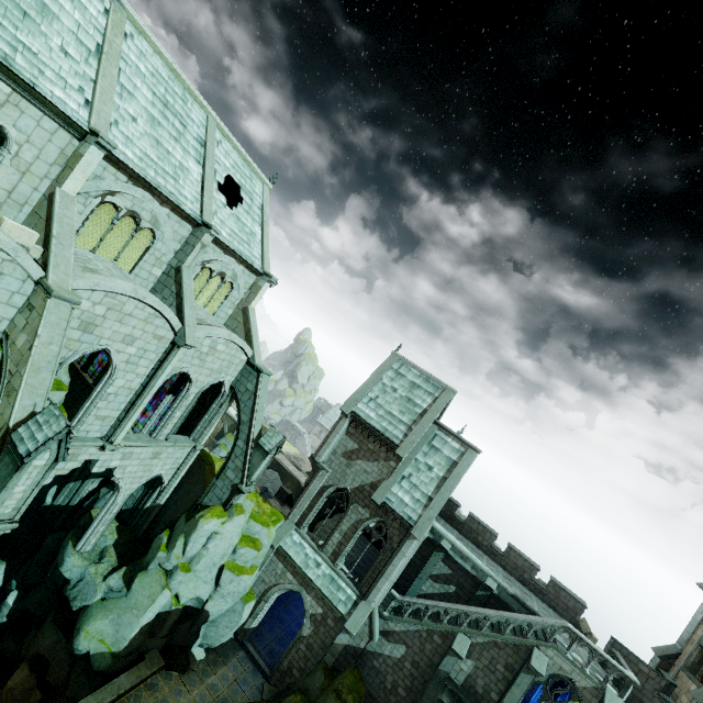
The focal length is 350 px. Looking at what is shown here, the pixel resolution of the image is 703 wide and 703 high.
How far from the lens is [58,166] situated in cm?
1309

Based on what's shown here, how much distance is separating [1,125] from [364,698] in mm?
30101

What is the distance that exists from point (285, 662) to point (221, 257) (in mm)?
24877

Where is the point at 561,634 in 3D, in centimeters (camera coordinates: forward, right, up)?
(2056, 1231, -1655)

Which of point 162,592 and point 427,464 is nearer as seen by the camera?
point 162,592

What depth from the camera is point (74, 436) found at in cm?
1553

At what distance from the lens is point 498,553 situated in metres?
25.6

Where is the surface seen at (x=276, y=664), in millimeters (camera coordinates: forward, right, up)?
(21891, -4686, -19462)

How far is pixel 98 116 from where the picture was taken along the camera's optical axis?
44.1ft

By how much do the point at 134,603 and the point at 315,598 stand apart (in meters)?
10.0

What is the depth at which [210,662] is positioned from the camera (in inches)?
804

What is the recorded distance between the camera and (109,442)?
1677cm

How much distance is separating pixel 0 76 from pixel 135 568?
73.6ft

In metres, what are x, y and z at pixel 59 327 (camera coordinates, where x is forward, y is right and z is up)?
(11.45, -9.50, 0.77)

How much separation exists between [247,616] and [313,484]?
815 cm

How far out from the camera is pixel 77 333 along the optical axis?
13.5 meters

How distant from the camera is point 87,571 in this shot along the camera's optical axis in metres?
18.9

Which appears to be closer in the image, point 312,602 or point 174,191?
point 174,191

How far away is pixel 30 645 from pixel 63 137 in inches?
1065

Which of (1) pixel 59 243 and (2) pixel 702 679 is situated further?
(2) pixel 702 679

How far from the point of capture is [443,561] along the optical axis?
23531 millimetres

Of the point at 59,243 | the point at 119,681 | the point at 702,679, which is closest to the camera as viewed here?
the point at 59,243

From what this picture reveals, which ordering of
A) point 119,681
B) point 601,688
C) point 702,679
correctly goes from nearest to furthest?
point 119,681 < point 601,688 < point 702,679
